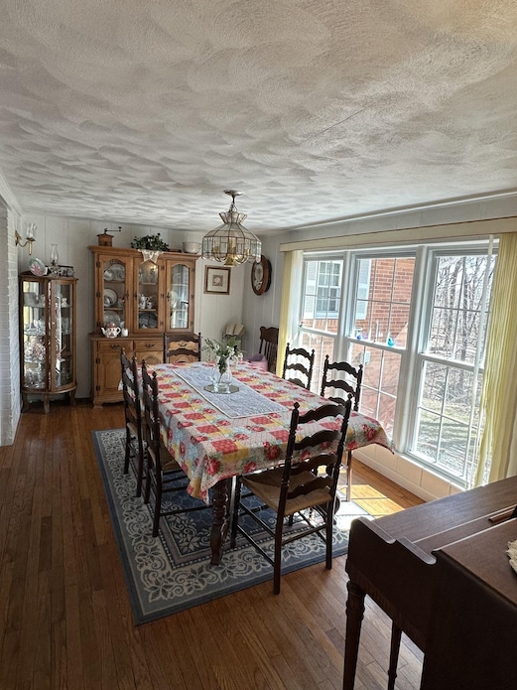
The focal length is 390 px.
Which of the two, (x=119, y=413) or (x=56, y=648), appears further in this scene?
(x=119, y=413)

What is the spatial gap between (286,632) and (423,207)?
9.69 ft

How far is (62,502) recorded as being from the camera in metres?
2.76

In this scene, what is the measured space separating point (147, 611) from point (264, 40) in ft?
7.76

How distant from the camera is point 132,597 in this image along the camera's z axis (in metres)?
2.00

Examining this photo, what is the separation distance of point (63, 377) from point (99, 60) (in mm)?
4073

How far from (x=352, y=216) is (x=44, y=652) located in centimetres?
371

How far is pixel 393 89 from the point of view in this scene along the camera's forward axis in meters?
1.28

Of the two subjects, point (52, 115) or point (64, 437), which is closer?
point (52, 115)

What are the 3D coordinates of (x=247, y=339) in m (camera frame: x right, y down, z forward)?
(-0.17, -0.10, 5.78)

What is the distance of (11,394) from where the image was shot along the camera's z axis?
3.60m

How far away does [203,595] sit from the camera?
2046mm

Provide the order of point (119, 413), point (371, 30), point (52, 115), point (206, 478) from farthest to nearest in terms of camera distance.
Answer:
point (119, 413) > point (206, 478) > point (52, 115) > point (371, 30)

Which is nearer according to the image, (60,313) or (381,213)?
(381,213)

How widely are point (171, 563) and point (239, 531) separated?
1.51ft

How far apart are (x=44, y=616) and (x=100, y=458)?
167 cm

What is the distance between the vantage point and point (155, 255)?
4.63 m

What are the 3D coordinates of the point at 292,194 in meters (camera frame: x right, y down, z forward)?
(0.25, -1.13, 2.85)

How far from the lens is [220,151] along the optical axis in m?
1.98

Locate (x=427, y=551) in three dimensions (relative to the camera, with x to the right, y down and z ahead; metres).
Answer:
(0.48, 0.59, 1.14)

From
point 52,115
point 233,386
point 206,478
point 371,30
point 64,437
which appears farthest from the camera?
point 64,437

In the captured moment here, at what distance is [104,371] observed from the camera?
469 centimetres

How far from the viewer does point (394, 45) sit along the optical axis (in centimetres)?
104
